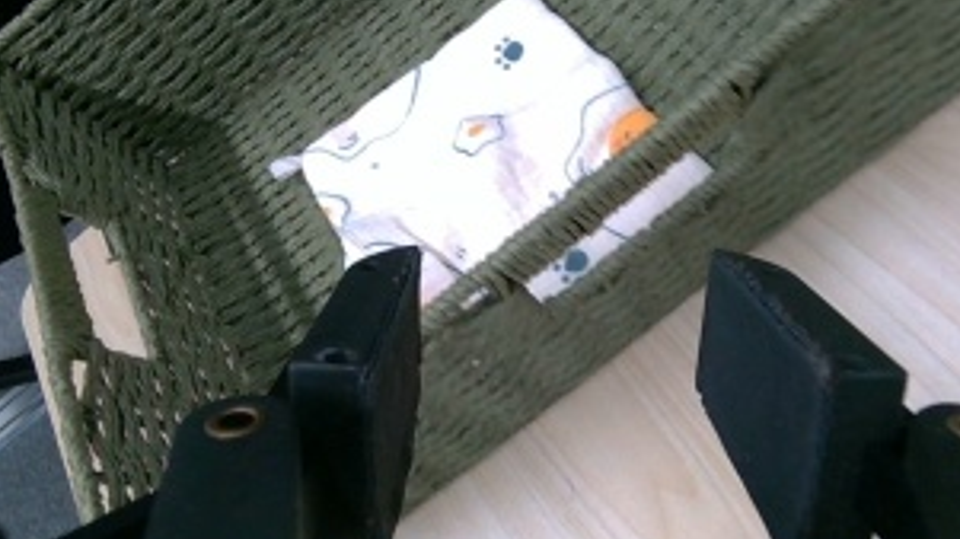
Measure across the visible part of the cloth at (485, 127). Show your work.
Real span: about 14.6 cm
Edge pixels: (341, 239), (589, 48)
Span in the image = sqrt((589 - 341)^2 + (239 - 48)^2) = 313 px
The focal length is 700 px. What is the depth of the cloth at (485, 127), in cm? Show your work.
Distance from the camera = focal length * real span / span in the image = 700 * 14.6 / 313 = 32.7 cm
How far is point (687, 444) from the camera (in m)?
0.268
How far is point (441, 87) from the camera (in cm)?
34.2
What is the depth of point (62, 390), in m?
0.230
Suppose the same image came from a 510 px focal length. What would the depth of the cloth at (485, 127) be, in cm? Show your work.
Distance from the camera = focal length * real span / span in the image = 510 * 14.6 / 313 = 23.8 cm
